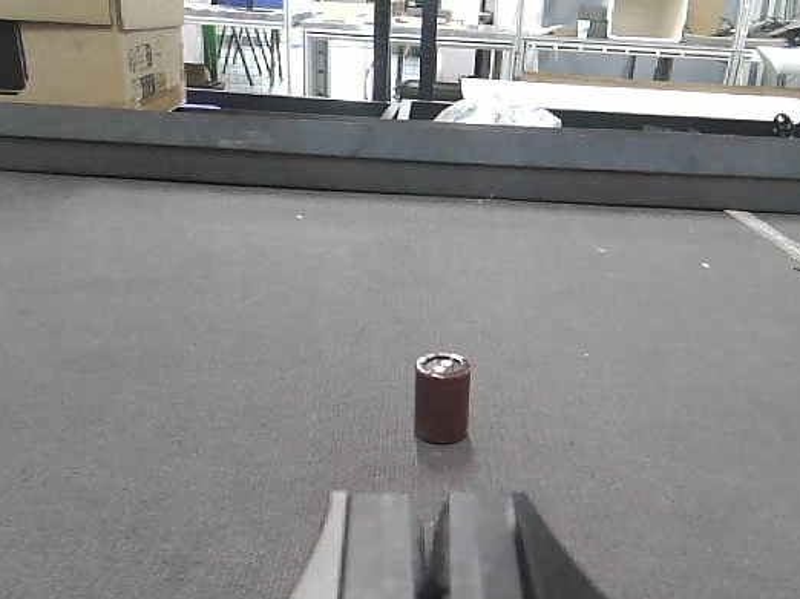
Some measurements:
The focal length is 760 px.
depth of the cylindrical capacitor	39.9 centimeters
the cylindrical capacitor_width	2.9 centimeters
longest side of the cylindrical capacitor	4.9 centimeters
